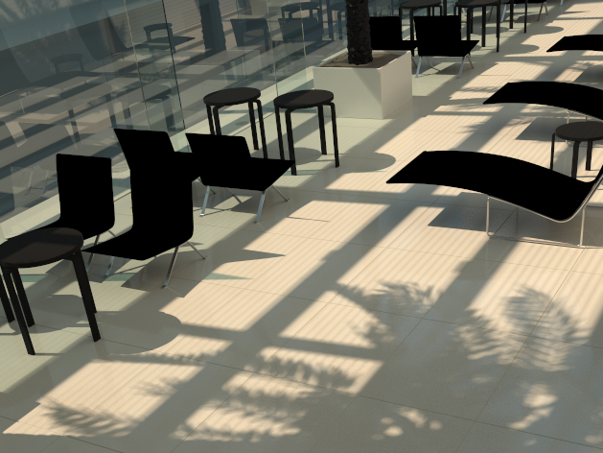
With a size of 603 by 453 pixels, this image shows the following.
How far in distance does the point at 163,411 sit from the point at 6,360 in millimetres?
1649

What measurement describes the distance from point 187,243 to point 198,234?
2.59 ft

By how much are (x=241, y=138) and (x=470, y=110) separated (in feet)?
14.1

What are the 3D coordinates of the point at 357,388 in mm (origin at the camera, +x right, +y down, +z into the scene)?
(379, 1086, 5590)

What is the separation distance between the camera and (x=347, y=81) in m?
11.6

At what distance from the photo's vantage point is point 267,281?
287 inches

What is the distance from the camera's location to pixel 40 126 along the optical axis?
8.64 m

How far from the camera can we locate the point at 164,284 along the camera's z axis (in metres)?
7.42

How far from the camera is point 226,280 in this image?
291 inches

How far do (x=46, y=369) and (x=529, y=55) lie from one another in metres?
10.2

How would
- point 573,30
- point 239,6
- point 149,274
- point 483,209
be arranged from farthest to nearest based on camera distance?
1. point 573,30
2. point 239,6
3. point 483,209
4. point 149,274

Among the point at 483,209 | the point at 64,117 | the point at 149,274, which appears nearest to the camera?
the point at 149,274

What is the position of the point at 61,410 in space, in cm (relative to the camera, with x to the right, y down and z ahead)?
(-168, 127, 570)

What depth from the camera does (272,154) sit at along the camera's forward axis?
35.0 feet

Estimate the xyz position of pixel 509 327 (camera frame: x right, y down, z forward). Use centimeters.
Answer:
(153, 74, 614)

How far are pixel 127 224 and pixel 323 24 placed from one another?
5782mm

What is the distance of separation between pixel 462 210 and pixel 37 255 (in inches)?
161

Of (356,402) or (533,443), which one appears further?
(356,402)

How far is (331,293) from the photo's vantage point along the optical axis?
6.96m

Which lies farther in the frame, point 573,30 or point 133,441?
point 573,30

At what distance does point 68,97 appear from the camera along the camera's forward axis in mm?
8943

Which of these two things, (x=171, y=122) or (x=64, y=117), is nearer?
(x=64, y=117)

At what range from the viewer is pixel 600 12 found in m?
16.5
